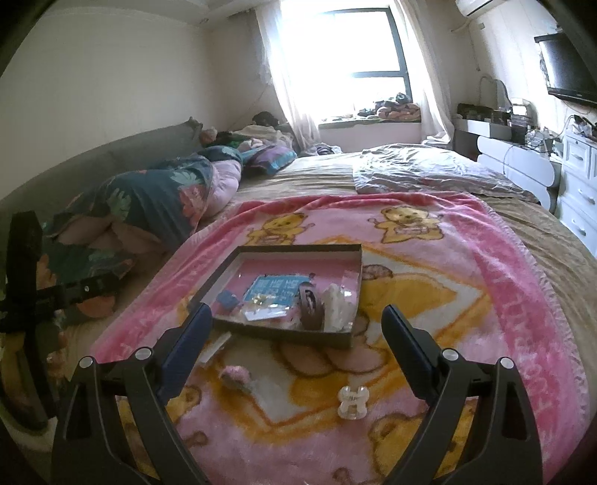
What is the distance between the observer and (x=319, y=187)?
3.256 ft

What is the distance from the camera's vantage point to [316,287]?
42.2 centimetres

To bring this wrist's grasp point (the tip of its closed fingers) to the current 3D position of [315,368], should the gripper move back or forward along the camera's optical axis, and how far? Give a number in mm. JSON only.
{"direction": "forward", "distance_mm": 151}

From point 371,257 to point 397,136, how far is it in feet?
8.462

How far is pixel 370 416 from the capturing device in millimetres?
198

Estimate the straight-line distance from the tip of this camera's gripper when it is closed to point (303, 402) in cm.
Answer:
19.0

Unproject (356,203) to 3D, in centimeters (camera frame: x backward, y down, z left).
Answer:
(-70.8, -13.2, -19.1)

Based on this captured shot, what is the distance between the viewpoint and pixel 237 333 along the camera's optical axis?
13.95 inches

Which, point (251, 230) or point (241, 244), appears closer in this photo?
point (241, 244)

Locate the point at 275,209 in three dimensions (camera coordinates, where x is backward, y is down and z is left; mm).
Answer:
(-794, -123, 74)

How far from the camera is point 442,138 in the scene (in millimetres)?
2037

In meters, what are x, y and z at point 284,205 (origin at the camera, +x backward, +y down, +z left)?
(-0.797, -0.141, 0.041)

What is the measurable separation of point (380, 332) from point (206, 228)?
63.9 cm

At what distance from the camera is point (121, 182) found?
517 mm

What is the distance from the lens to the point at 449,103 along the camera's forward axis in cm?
187.4

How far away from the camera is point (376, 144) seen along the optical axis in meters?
2.505

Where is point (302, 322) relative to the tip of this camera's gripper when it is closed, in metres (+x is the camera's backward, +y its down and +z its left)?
(-0.191, 0.076, -0.008)

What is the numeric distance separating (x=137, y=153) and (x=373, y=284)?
69.41 inches

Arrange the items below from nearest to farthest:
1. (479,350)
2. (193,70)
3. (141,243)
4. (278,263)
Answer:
(479,350)
(278,263)
(141,243)
(193,70)

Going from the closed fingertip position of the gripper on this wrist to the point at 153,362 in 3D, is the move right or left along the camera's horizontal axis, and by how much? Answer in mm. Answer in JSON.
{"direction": "left", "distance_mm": 55}

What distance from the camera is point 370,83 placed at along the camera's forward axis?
2489 millimetres

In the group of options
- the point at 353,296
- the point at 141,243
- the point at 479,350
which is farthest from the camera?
the point at 141,243

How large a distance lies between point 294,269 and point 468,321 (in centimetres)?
35.5

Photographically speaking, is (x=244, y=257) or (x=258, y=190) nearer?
(x=244, y=257)

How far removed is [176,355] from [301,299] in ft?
0.942

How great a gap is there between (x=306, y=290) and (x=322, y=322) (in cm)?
7.4

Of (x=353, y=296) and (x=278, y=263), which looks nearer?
(x=353, y=296)
